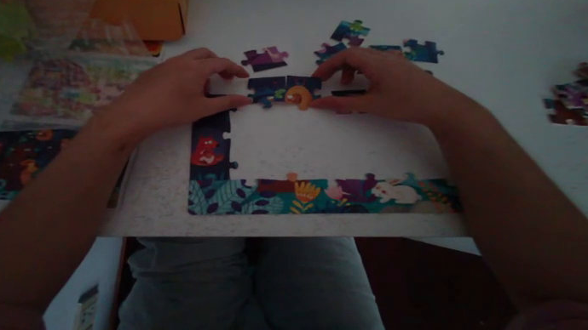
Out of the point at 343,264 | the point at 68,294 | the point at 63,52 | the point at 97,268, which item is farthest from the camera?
the point at 97,268

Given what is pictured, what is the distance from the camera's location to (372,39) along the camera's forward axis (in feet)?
1.195

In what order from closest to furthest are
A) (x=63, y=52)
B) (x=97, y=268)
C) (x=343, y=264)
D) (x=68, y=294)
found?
(x=63, y=52)
(x=343, y=264)
(x=68, y=294)
(x=97, y=268)

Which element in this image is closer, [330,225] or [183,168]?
[183,168]

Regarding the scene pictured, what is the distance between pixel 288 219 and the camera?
0.295 meters

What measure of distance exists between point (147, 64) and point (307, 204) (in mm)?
281

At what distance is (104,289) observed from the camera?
670 mm

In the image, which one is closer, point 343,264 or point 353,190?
point 353,190

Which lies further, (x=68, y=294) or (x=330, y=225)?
(x=68, y=294)

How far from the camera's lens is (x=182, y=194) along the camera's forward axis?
0.887 ft

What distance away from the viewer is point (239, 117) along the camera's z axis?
300 millimetres

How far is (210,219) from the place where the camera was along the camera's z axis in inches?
10.78

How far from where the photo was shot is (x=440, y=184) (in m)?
0.344

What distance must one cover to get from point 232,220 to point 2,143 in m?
0.276

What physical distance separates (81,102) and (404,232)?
1.354ft

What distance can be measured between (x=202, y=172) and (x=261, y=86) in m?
0.154

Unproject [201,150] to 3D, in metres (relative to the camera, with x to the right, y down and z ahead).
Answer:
(-0.104, -0.020, 0.281)

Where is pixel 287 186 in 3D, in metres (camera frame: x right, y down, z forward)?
(-0.010, 0.029, 0.299)

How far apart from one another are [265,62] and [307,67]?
55mm

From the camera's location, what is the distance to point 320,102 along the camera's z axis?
1.031ft

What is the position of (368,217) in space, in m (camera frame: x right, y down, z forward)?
(0.073, 0.071, 0.318)

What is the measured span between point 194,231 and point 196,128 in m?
0.145

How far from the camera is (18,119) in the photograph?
23.9 centimetres
